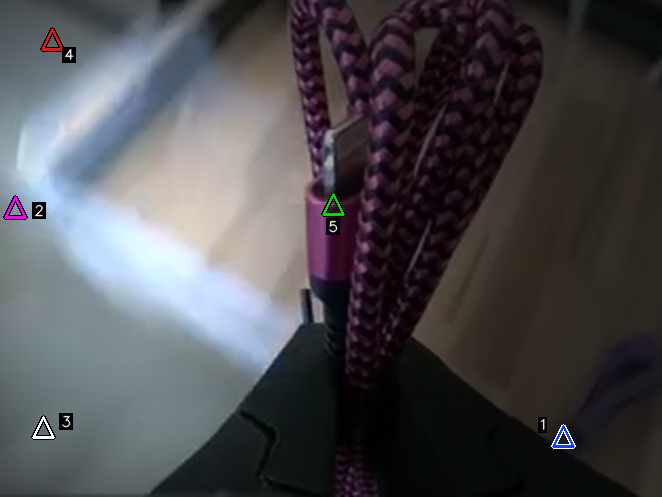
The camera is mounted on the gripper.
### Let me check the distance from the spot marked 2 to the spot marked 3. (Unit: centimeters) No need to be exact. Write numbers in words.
Eleven centimetres.

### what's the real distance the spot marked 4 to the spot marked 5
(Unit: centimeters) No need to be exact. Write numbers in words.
One hundred seventy-seven centimetres.

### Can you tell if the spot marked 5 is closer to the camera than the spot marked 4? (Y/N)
Y.

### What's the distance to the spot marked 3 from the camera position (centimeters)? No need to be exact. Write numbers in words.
Thirty-two centimetres.

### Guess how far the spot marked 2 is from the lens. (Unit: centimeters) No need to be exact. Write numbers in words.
Thirty-two centimetres.

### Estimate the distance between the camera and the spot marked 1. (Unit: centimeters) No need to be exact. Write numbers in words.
Thirty-nine centimetres.

